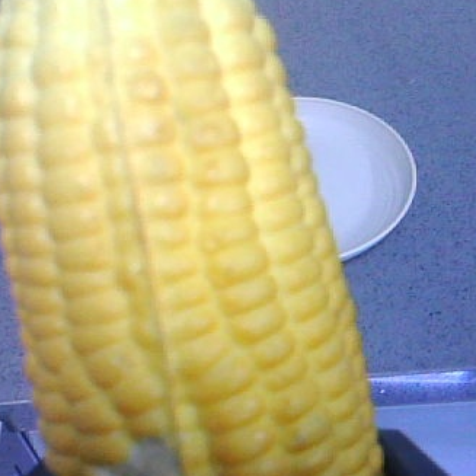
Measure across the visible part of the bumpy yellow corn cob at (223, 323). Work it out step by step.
Actual span ~ 4.4 cm
Opposite edges: (26, 363), (349, 298)
Span in pixels = sqrt((349 - 26)**2 + (363 - 298)**2) = 329 px
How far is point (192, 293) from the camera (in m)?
0.086
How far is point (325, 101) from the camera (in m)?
0.665
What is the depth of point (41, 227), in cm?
8.8
